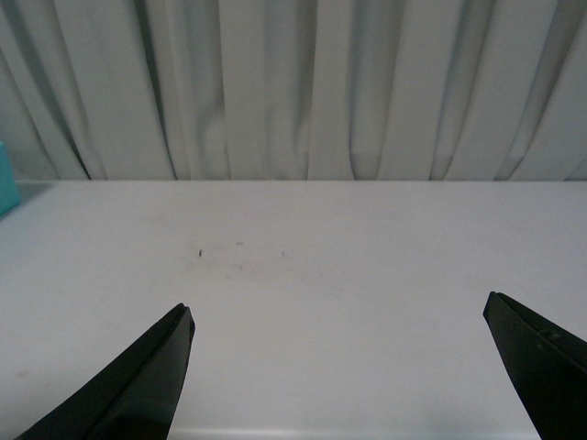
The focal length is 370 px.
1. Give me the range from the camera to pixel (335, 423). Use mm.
312 mm
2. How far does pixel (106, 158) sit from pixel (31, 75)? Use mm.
155 mm
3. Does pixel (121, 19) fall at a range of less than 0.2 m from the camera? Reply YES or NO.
NO
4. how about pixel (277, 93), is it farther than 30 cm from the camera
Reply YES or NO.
YES
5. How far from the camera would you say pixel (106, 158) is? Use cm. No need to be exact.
62 cm
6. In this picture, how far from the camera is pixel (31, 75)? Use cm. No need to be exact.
55 cm
